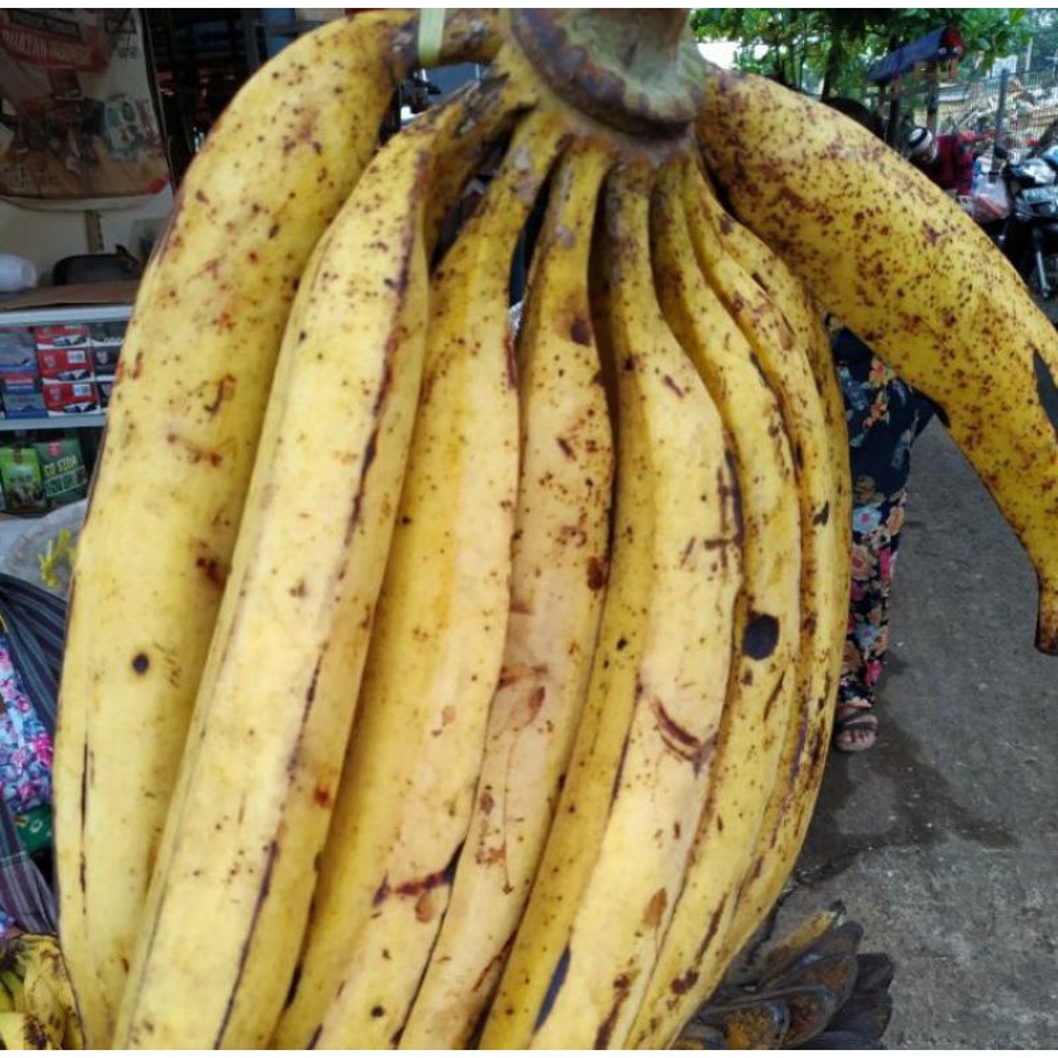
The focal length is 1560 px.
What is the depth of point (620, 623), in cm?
45.4
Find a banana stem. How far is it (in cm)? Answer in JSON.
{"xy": [618, 64], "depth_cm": 43.6}
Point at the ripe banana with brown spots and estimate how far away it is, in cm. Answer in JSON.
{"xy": [197, 455], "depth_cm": 44.9}
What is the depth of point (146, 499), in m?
0.448
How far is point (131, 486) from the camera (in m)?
0.448
